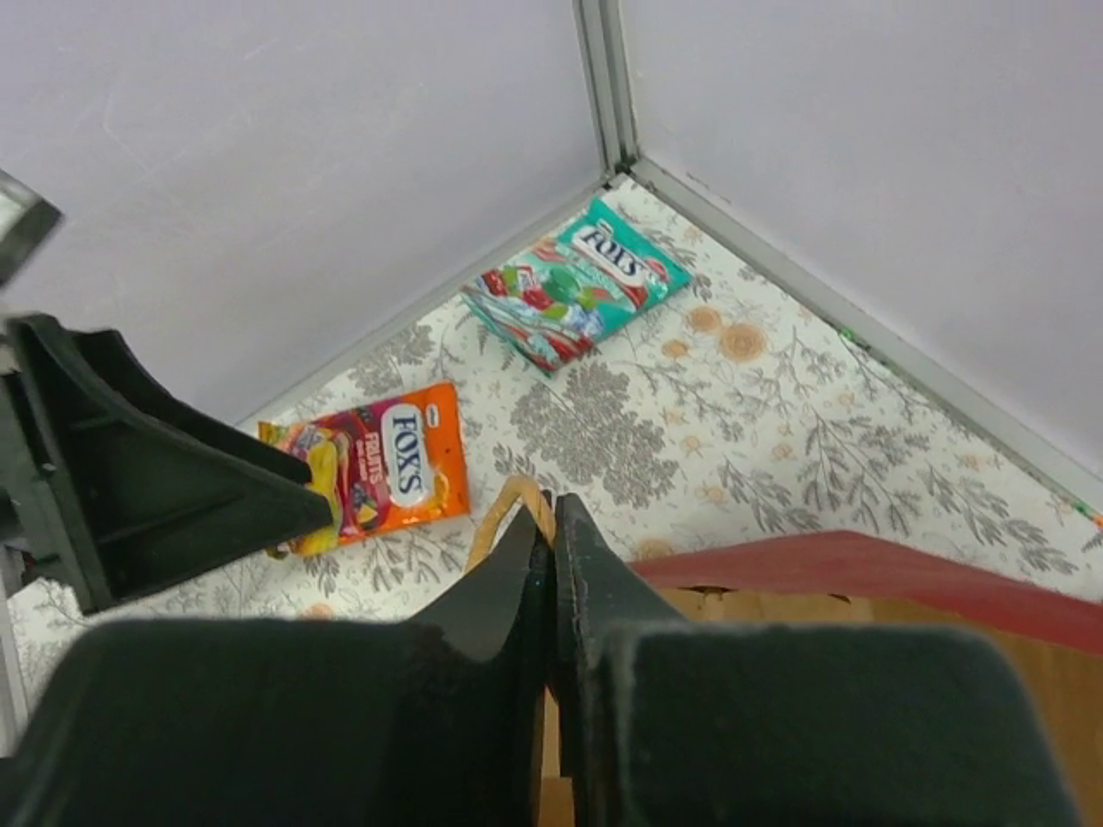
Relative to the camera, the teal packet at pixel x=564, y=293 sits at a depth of 60.1 centimeters.
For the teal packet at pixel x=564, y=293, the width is 16.4 centimeters.
